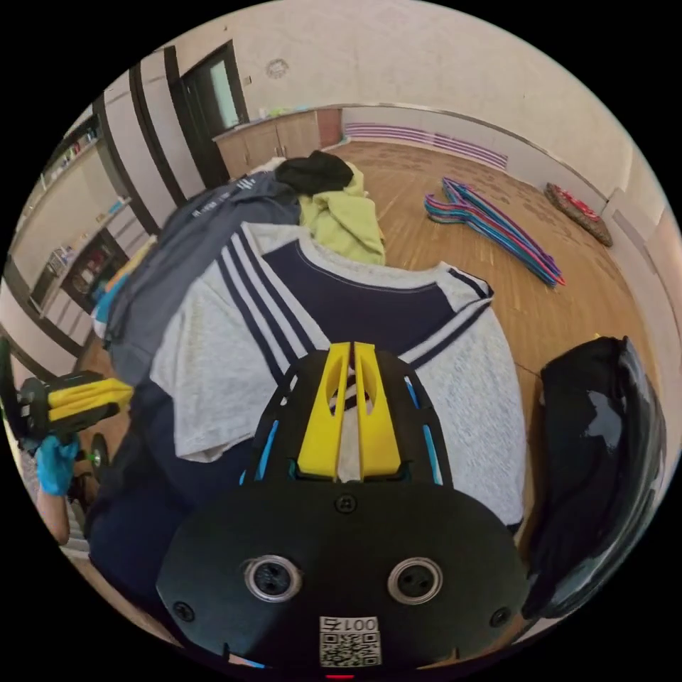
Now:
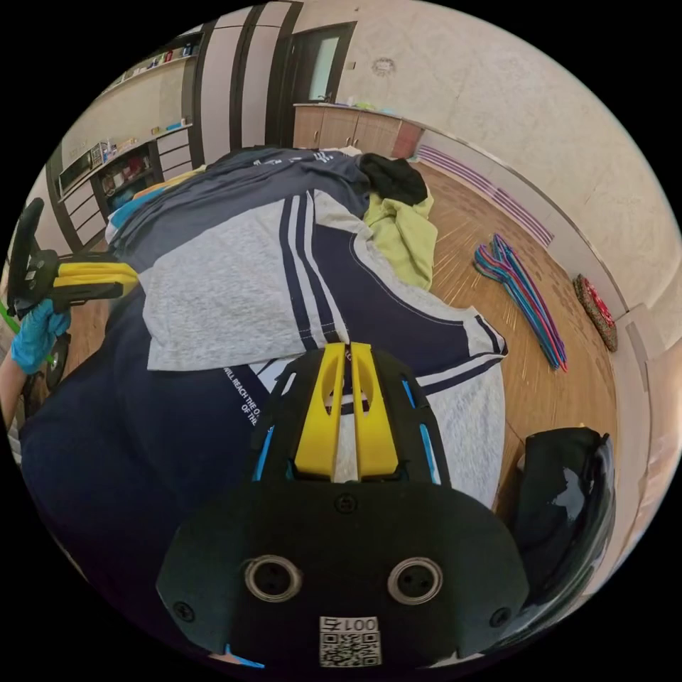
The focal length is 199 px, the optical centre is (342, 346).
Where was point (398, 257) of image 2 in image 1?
[344, 245]
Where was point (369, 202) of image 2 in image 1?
[300, 205]
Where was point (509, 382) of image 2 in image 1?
[503, 320]
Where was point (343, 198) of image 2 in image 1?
[274, 214]
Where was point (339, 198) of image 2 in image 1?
[271, 216]
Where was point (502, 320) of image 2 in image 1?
[476, 260]
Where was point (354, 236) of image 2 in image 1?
[297, 243]
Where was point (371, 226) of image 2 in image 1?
[310, 227]
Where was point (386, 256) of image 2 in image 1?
[333, 250]
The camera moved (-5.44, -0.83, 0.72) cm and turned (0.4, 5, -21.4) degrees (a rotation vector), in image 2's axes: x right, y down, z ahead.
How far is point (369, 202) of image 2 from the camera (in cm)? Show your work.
Same point in image 1: (300, 205)
Lens distortion: too large to triangulate
Depth by eye ≈ 31.8 cm
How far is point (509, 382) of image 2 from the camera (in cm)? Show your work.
Same point in image 1: (503, 320)
Lens distortion: too large to triangulate
Depth by eye ≈ 26.4 cm
